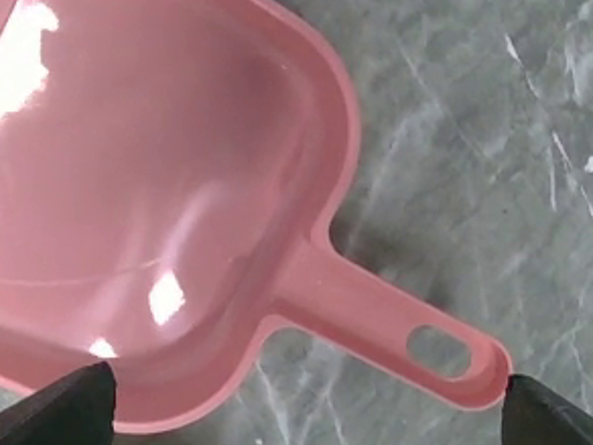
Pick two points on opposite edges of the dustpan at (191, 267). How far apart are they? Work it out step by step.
Physical size ≈ 13.5 cm
Edges: (118, 425), (306, 24)
Size in pixels = √((306 - 118)² + (425 - 24)²) = 443 px
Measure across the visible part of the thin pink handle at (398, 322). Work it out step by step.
Physical size ≈ 2.5 cm
Edges: (375, 365), (412, 298)
Size in pixels = √((412 - 375)² + (365 - 298)²) = 77 px
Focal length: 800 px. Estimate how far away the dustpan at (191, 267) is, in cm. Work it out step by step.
Depth = focal length · physical size / size in pixels = 800 · 13.5 / 443 = 24.4 cm
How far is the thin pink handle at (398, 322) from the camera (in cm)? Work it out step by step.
Depth = focal length · physical size / size in pixels = 800 · 2.5 / 77 = 26.0 cm
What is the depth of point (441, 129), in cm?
28.4
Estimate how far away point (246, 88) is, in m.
0.258
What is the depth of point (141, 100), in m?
0.251
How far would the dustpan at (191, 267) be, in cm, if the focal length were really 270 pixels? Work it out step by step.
Depth = focal length · physical size / size in pixels = 270 · 13.5 / 443 = 8.2 cm
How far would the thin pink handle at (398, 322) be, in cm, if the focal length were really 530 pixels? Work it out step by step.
Depth = focal length · physical size / size in pixels = 530 · 2.5 / 77 = 17.2 cm
